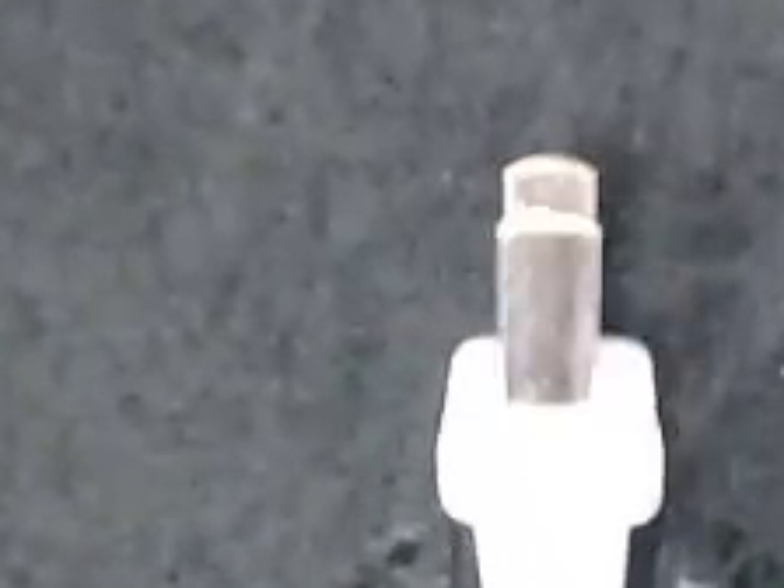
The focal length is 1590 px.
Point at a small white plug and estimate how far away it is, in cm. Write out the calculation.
Location: (551, 432)
Opposite edges: (449, 511), (656, 511)
Size in pixels = 656 - 449 = 207 px
Physical size ~ 1.4 cm
Depth = focal length * physical size / size in pixels = 1590 * 1.4 / 207 = 10.8 cm
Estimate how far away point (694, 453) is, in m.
0.119
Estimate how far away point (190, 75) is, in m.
0.112
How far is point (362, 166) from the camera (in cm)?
11.3
